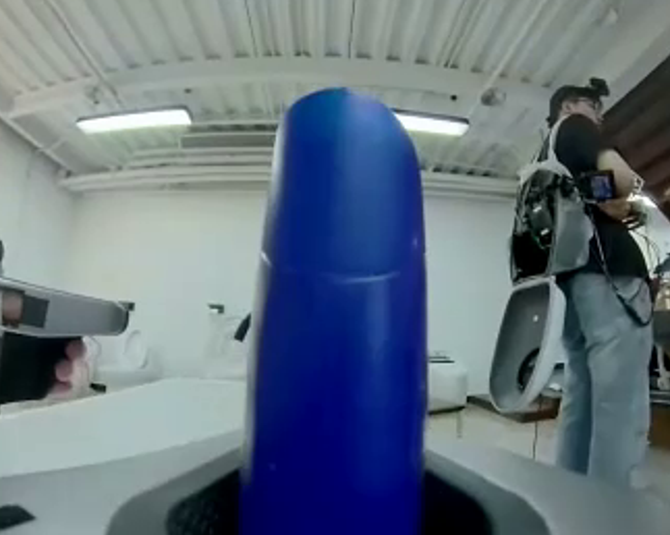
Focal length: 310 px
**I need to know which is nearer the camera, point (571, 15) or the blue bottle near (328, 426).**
The blue bottle near (328, 426)

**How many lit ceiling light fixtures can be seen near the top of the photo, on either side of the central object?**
Two lights

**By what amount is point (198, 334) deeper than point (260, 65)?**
About 1.13 m

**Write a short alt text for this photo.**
Blue bottle-like object close up in a white-walled workshop

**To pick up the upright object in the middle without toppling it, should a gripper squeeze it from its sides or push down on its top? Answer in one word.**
Sides

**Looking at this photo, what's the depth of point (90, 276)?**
About 3.31 m

